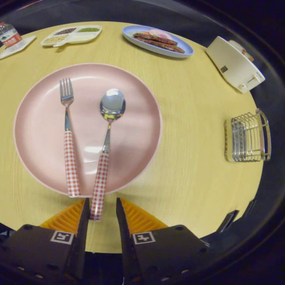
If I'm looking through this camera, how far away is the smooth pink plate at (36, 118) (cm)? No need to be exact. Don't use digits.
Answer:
thirteen centimetres
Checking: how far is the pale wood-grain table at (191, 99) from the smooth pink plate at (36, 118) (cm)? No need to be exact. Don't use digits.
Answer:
twenty-eight centimetres
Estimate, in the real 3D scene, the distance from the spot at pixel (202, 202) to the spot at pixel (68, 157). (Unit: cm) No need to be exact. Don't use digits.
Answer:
twenty-five centimetres
